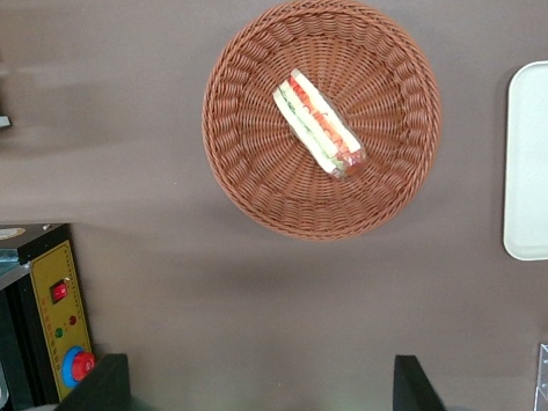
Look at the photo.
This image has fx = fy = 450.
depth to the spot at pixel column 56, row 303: 25 in.
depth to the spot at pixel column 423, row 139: 21 in.
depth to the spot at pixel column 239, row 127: 24 in.
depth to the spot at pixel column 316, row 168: 24 in.
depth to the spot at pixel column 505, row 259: 24 in.
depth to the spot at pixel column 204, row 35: 23 in.
